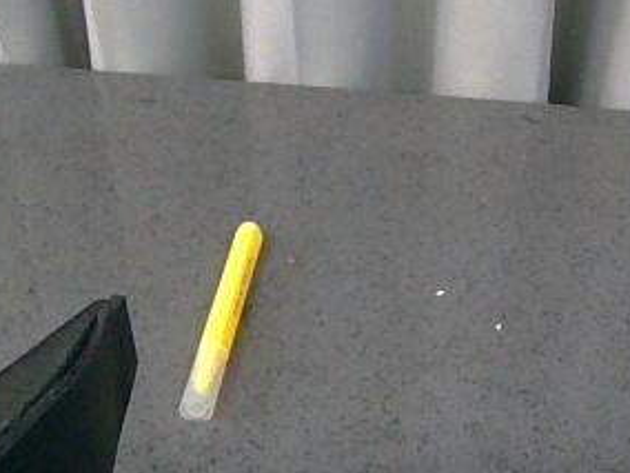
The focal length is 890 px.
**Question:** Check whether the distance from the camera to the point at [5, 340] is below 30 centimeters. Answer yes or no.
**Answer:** No

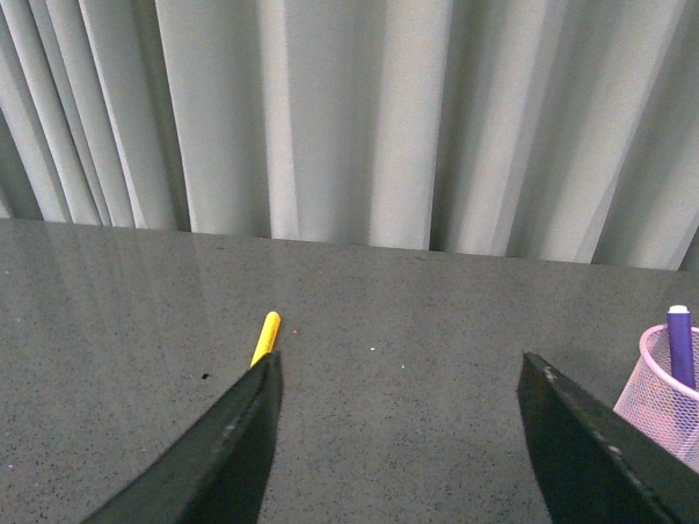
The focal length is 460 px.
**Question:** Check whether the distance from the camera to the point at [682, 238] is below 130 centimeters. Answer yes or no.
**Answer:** Yes

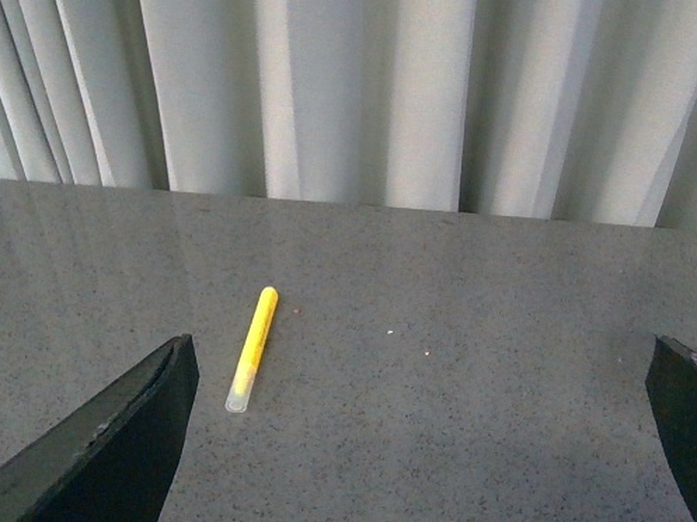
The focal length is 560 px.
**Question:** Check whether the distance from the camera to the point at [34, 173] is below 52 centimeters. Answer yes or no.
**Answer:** No

